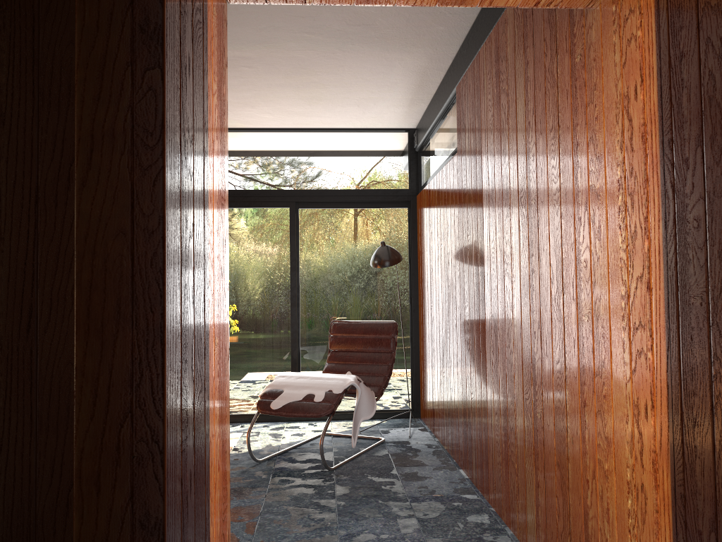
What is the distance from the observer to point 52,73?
166cm

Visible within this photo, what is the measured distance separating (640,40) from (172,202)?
50.8 inches

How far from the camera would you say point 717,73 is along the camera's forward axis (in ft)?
4.37

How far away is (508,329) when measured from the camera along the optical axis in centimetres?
287

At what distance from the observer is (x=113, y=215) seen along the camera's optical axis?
1071mm

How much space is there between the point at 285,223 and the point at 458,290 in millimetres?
2134

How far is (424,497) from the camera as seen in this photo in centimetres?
334

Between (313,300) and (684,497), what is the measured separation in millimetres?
4255

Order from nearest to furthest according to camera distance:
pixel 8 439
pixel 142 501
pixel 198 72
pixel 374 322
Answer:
pixel 142 501 < pixel 198 72 < pixel 8 439 < pixel 374 322

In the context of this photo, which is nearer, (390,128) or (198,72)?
(198,72)

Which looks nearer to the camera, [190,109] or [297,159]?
[190,109]

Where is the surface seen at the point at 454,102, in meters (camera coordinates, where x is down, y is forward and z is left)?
(-1.11, 4.13, -0.62)

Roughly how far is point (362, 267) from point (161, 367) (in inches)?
179

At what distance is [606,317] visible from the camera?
6.14ft

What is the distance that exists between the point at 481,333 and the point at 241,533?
156cm

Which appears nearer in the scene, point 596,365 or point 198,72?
point 198,72

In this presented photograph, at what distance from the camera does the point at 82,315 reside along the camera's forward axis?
106 cm

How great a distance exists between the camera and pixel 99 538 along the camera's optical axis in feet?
3.44

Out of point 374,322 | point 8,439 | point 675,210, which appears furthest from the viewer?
point 374,322

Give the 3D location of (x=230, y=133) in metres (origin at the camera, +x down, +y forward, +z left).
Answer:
(-1.21, 5.53, 1.15)

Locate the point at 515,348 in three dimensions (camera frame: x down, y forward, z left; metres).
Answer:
(0.34, 2.77, -0.68)

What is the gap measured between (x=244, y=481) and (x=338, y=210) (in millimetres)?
2661

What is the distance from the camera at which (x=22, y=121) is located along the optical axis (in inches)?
65.0
